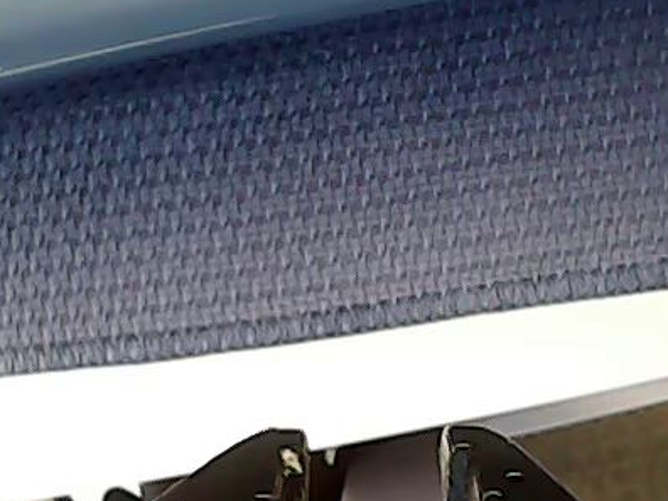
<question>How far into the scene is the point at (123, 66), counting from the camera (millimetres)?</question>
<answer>302 millimetres.</answer>
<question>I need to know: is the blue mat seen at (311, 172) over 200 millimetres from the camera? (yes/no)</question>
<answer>Yes</answer>
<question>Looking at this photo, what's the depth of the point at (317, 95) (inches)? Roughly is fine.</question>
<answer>Estimated at 12 inches.</answer>
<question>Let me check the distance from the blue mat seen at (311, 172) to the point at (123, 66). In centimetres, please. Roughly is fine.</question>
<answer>6 centimetres or so.</answer>
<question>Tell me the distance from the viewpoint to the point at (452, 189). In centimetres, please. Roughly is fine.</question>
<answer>About 30 centimetres.</answer>
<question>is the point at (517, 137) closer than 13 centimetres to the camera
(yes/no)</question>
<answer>No</answer>
